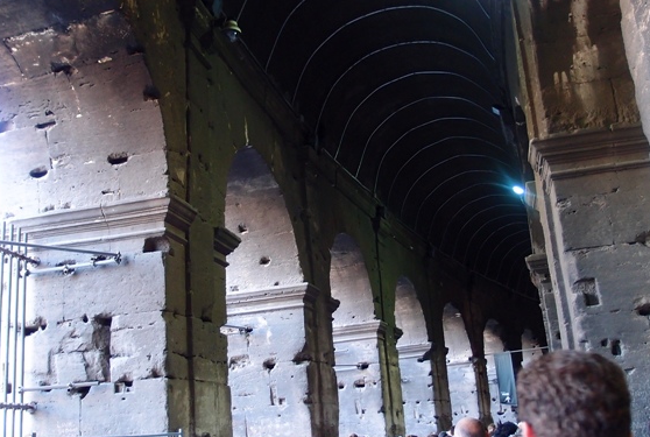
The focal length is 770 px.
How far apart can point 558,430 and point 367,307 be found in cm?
1286

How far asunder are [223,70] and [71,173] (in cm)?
264

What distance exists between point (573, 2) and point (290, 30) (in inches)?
199

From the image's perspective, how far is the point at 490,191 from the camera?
2272 centimetres

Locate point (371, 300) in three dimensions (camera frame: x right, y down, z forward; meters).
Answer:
(0.86, 1.52, 14.33)

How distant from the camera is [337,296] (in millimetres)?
14530

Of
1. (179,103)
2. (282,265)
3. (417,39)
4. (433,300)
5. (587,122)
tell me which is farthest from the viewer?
(433,300)

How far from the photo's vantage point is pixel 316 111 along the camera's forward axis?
41.8 ft

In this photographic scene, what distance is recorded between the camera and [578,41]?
6783mm

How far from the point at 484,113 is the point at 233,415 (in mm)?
8736

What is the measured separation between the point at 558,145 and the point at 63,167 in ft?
15.4

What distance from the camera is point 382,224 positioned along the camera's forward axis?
16.3 meters

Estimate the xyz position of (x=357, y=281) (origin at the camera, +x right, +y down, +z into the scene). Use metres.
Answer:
(0.60, 1.18, 14.41)

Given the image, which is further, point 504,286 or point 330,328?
point 504,286

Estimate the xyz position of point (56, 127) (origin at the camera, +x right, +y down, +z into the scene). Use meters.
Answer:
(-2.66, -0.90, 7.61)

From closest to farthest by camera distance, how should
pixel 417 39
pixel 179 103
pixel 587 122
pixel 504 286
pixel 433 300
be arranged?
pixel 587 122 < pixel 179 103 < pixel 417 39 < pixel 433 300 < pixel 504 286

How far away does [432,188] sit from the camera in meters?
20.2

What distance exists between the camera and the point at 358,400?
45.4ft

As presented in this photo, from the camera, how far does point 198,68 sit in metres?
8.59

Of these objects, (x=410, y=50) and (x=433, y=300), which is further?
(x=433, y=300)

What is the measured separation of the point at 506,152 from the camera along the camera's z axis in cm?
1845

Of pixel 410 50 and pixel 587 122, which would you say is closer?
pixel 587 122

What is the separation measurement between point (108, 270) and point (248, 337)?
391 cm
